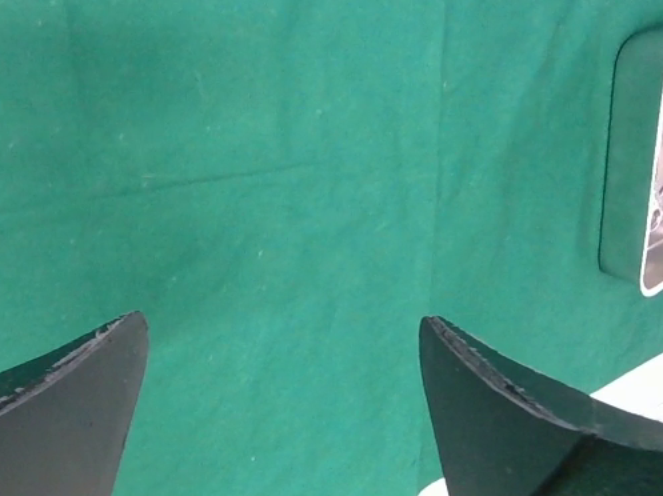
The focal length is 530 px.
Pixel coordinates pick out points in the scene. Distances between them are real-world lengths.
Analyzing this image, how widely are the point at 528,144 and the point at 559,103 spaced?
42mm

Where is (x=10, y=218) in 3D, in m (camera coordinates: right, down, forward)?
(-0.143, -0.013, 0.224)

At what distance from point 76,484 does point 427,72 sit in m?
0.30

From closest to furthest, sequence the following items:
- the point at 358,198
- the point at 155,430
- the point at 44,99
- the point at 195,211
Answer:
the point at 44,99, the point at 195,211, the point at 155,430, the point at 358,198

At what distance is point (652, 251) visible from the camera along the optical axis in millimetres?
536

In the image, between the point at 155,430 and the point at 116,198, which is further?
the point at 155,430

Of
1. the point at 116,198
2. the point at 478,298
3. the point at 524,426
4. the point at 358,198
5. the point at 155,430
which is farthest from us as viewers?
the point at 478,298

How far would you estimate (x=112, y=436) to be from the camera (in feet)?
0.38

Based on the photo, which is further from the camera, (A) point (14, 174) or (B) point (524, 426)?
(A) point (14, 174)

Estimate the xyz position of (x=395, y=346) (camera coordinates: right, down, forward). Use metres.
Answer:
(0.047, 0.073, 0.389)

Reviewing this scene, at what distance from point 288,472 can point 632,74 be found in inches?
16.29

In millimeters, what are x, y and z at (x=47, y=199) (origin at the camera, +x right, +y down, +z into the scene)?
(-129, -22, 231)

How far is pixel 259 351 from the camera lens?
32.1 centimetres

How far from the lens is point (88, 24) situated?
0.729 ft

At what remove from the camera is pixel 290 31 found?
275 mm

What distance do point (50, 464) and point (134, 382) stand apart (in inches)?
1.75

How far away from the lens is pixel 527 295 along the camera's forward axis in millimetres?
467

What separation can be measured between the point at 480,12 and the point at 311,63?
0.432 ft

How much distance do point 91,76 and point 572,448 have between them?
23.5 centimetres

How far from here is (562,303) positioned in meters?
0.50

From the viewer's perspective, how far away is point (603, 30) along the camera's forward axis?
0.42 meters

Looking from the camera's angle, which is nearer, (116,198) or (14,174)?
(14,174)

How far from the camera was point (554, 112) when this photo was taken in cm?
41.7
